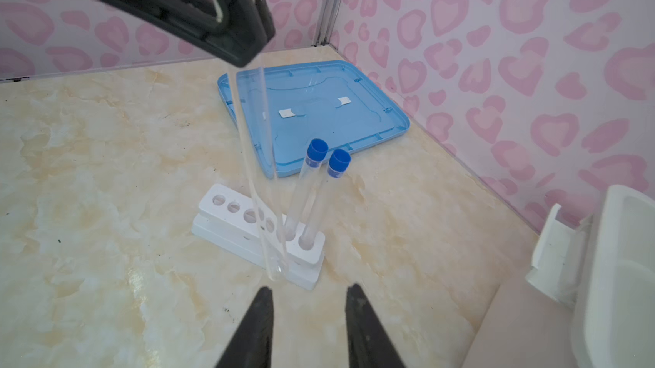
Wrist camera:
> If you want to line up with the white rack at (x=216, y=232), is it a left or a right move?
left
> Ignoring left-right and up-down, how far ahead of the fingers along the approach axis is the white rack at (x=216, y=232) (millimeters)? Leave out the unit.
169
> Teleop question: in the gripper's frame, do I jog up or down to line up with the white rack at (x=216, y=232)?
down
